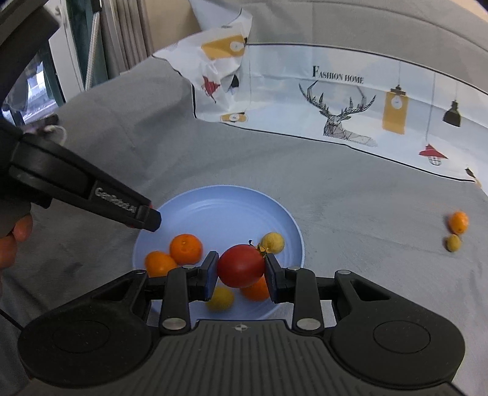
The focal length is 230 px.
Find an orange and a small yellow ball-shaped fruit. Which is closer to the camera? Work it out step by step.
Orange: pixel (185, 246), depth ≈ 24.4 cm
Small yellow ball-shaped fruit: pixel (222, 298), depth ≈ 21.0 cm
Depths: 21.0 < 24.4
Answer: small yellow ball-shaped fruit
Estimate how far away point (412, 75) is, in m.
0.36
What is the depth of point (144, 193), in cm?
34.5
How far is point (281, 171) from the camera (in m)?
0.37
